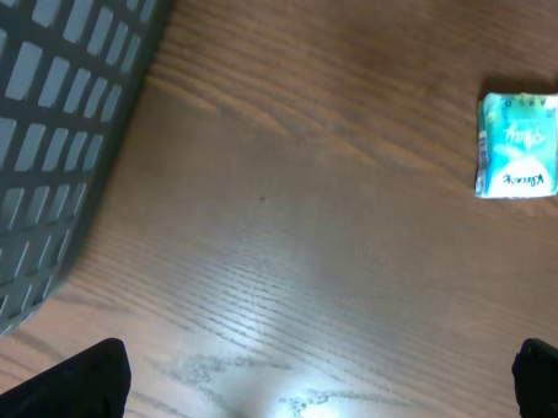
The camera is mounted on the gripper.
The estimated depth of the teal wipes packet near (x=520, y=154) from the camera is 28.3cm.
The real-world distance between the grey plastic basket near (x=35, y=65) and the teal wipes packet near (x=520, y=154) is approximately 29.4cm.
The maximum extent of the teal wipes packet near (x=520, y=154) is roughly 7.3cm.
